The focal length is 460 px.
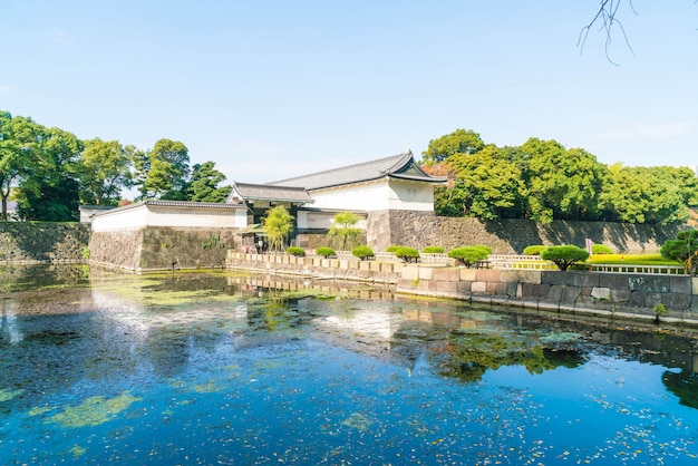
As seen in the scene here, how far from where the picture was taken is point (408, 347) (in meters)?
9.55

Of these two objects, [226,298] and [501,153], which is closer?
[226,298]

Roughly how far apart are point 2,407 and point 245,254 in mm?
24230

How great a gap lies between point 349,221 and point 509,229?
16.3 m

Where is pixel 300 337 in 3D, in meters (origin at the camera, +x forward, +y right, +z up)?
(10.45, -1.10, -2.37)

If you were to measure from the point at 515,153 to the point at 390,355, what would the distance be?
122 ft

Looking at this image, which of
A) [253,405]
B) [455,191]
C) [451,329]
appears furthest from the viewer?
[455,191]

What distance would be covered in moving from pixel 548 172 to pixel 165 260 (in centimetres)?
3165

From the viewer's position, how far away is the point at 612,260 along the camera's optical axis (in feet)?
61.9

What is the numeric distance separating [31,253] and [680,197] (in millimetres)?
64992

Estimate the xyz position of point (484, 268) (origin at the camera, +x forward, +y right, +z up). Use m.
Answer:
(17.44, 5.15, -1.33)

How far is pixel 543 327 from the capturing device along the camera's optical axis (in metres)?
11.6

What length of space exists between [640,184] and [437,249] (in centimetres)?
3237

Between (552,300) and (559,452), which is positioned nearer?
(559,452)

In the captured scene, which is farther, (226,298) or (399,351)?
(226,298)

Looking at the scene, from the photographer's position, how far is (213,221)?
32312 millimetres

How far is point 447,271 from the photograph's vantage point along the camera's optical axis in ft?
55.4

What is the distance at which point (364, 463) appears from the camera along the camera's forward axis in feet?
15.6

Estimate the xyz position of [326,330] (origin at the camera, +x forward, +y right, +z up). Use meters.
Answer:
(11.17, -0.56, -2.37)

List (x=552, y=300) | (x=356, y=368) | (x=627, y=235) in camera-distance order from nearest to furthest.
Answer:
(x=356, y=368) → (x=552, y=300) → (x=627, y=235)

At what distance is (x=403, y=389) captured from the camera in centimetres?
698

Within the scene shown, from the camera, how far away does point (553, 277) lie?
1422 cm

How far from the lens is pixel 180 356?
887 cm
